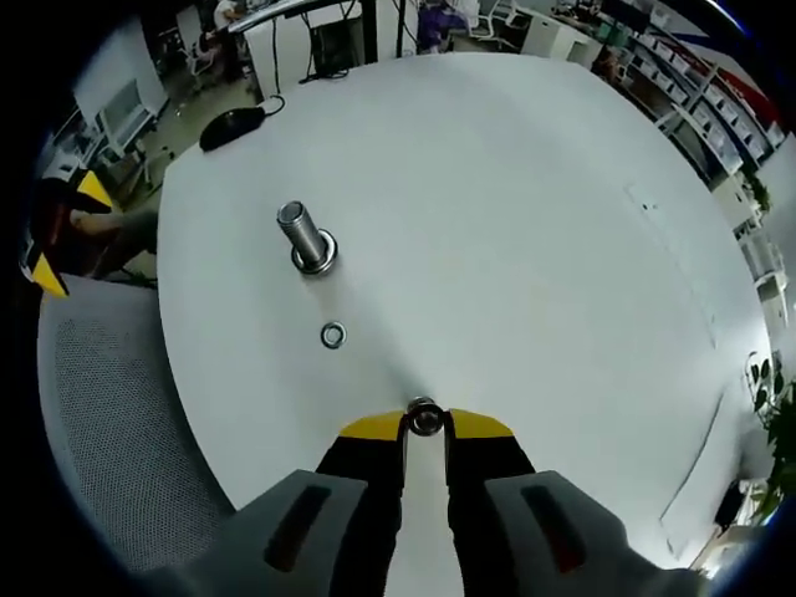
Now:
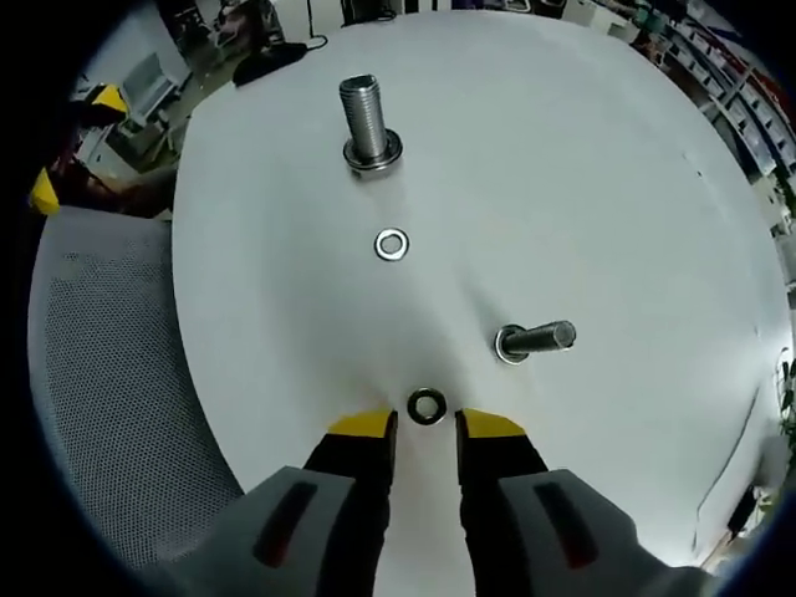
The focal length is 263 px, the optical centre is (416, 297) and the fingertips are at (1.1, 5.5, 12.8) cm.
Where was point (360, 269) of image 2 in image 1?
[311, 354]
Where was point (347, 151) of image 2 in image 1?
[294, 254]
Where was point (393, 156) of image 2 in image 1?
[331, 258]
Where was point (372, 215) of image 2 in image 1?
[317, 310]
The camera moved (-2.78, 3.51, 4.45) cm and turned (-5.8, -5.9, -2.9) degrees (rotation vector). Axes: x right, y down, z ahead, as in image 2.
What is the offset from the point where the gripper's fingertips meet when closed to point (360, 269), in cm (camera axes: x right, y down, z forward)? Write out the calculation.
Match in image 1: (311, 354)
Lens distortion: too large to triangulate
Depth by eye ≈ 14.0 cm
Right of the camera = (x − centre x) × depth / focal length = (360 − 416) × 14.0 / 263 = -3.0 cm
Down from the camera = (y − centre y) × depth / focal length = (269 − 297) × 14.0 / 263 = -1.5 cm
From the fingertips = (right, down, depth) − fingertips = (-3.0, -1.5, 14.0) − (1.1, 5.5, 12.8) = (-4.1, -7.0, 1.2) cm
Would the fingertips close on that exact spot? no
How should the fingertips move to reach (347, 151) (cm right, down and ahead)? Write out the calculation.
Match in image 1: (294, 254)
Lens distortion: too large to triangulate
Depth by eye ≈ 14.1 cm
Right of the camera ≈ -4.3 cm
Down from the camera ≈ -9.1 cm
From the fingertips = (right, down, depth) − fingertips = (-4.3, -9.1, 14.1) − (1.1, 5.5, 12.8) = (-5.4, -14.6, 1.3) cm
Would the fingertips close on that exact spot? no
